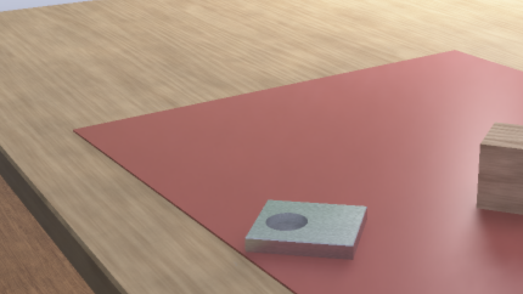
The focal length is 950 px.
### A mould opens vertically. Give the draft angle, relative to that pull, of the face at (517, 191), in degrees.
0

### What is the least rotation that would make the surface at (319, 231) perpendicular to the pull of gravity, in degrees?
0

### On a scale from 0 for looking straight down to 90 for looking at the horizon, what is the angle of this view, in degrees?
69

